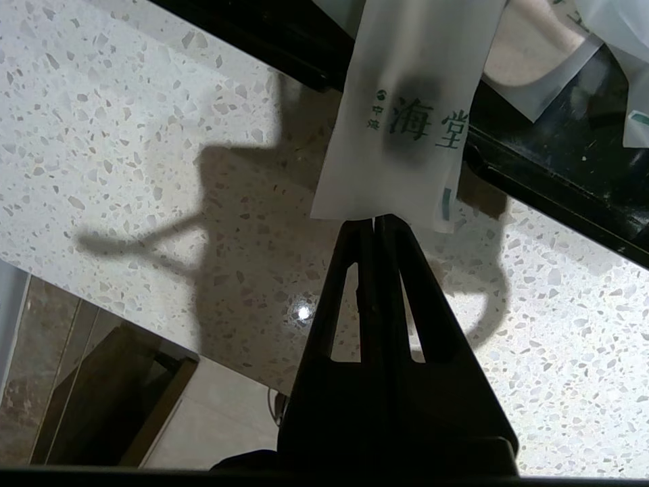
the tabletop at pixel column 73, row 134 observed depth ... 17.2 centimeters.
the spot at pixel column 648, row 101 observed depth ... 11.2 centimeters.
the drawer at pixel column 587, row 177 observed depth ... 14.5 centimeters.
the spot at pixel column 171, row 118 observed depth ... 16.5 centimeters.
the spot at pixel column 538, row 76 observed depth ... 13.1 centimeters.
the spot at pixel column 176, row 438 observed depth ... 149.8 centimeters.
